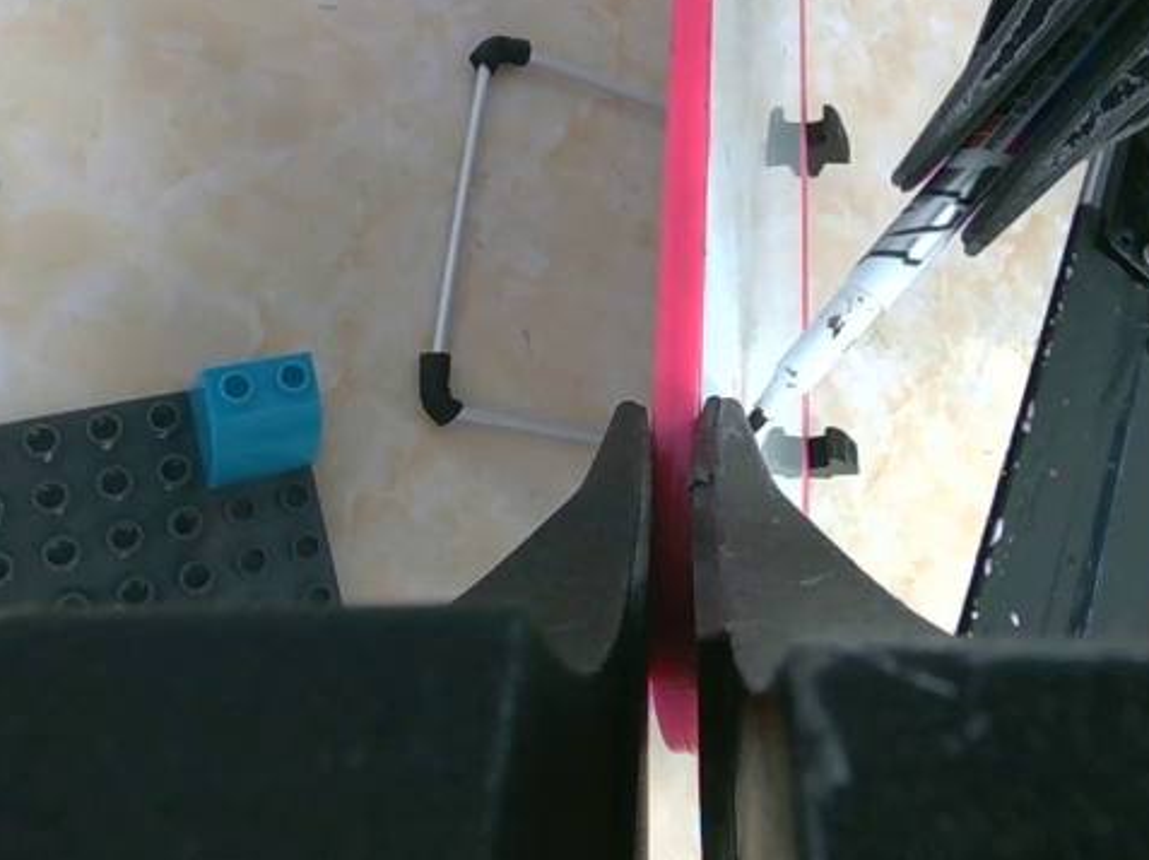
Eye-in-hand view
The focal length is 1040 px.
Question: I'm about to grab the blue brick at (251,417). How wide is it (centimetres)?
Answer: 3.3 centimetres, roughly.

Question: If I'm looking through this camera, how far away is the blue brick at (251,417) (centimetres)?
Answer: 29.6 centimetres or so.

